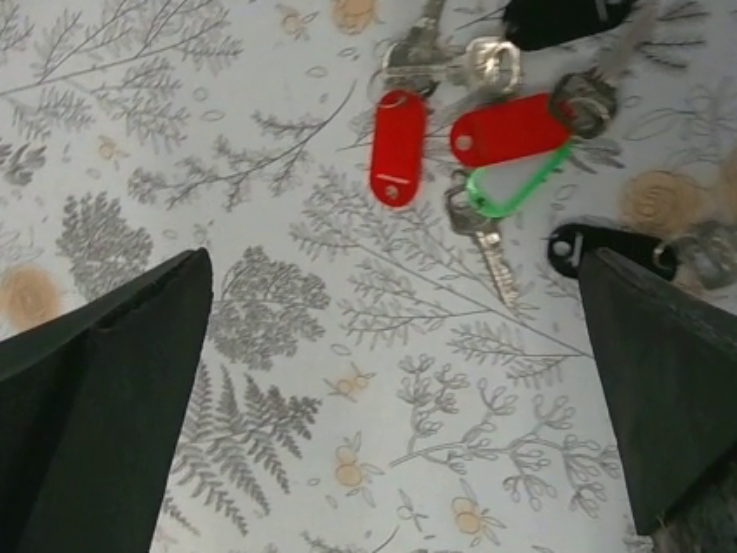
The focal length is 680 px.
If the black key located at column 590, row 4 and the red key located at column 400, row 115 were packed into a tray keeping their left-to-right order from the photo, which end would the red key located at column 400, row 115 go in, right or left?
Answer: left
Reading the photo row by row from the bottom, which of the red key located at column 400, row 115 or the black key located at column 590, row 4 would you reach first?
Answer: the red key
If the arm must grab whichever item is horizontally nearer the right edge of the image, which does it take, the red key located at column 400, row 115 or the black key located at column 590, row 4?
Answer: the black key
